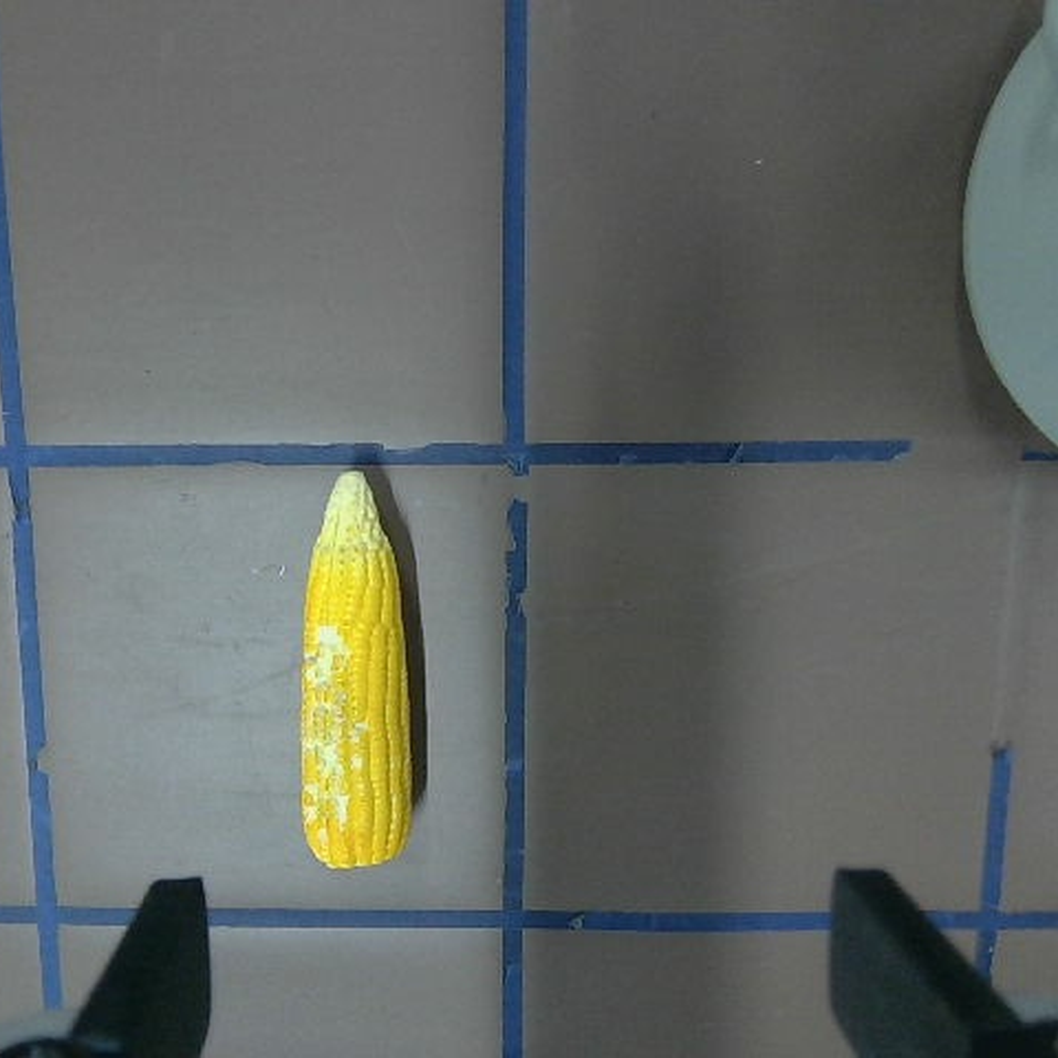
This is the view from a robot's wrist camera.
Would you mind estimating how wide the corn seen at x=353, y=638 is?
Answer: 4.7 centimetres
